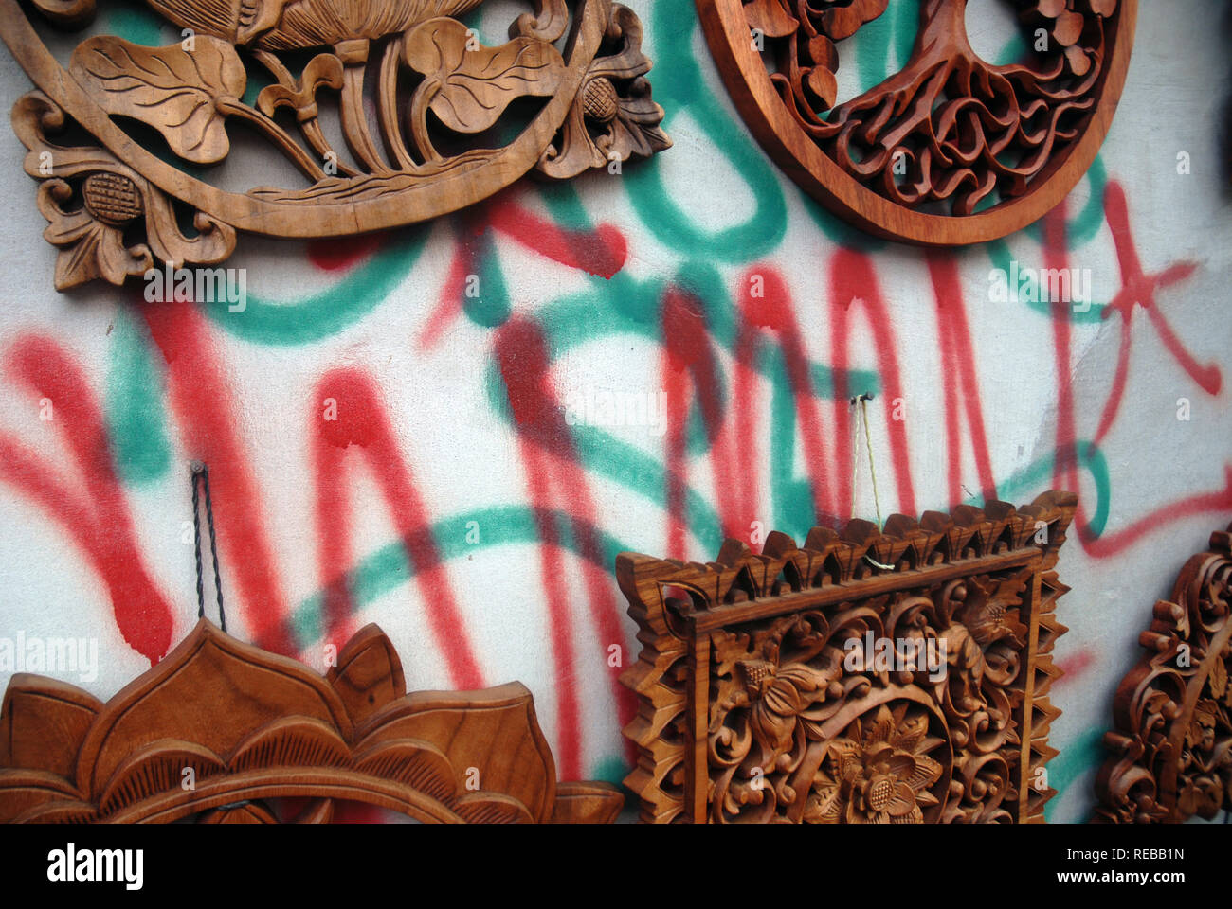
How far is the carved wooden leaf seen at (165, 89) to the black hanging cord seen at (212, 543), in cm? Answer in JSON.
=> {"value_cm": 27.6}
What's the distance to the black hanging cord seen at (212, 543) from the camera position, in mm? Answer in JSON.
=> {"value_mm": 766}
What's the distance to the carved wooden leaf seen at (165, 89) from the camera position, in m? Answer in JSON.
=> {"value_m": 0.734}
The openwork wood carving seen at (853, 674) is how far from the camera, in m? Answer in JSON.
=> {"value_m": 0.930}
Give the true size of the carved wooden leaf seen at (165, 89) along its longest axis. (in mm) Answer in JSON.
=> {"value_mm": 97}
